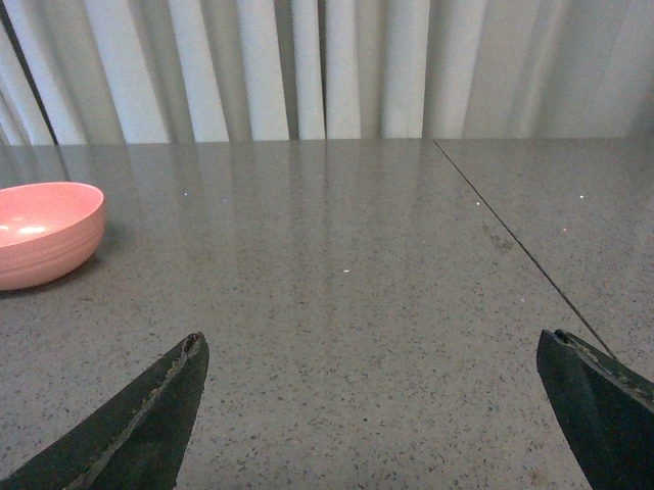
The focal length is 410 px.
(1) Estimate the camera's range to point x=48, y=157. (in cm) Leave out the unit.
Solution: 62.8
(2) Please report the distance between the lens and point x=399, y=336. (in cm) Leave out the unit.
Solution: 27.1
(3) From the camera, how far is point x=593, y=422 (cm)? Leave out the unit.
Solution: 8.1
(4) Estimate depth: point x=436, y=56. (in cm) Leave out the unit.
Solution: 65.1
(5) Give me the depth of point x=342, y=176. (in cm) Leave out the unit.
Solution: 54.3
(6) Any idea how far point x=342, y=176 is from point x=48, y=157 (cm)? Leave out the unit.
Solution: 46.5
